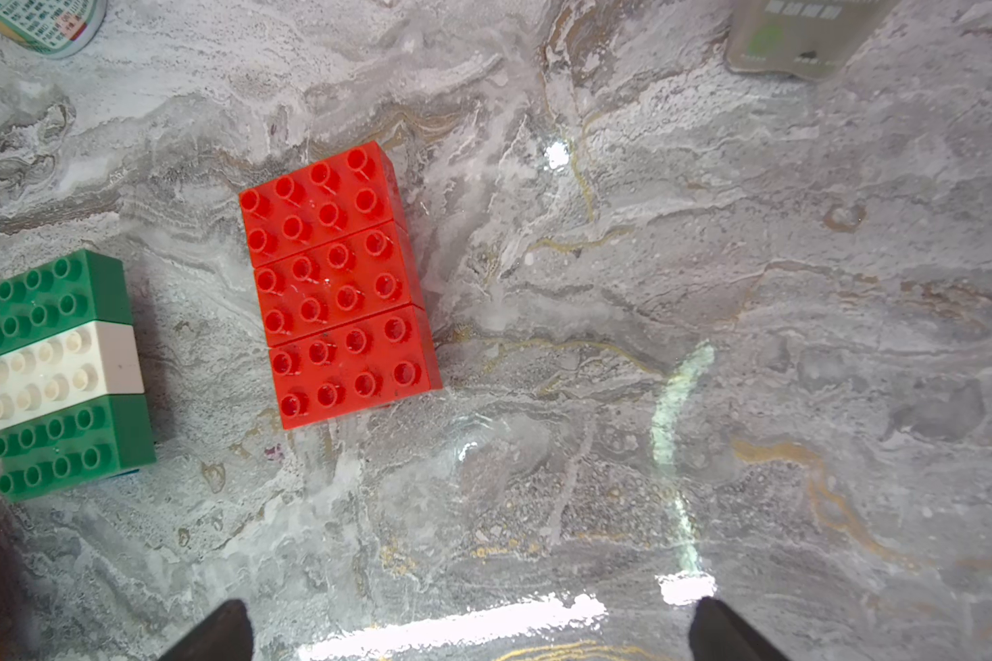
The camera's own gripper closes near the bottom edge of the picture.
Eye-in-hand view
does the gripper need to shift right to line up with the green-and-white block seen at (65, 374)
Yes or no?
no
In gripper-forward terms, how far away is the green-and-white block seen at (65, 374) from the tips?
approx. 4.6in
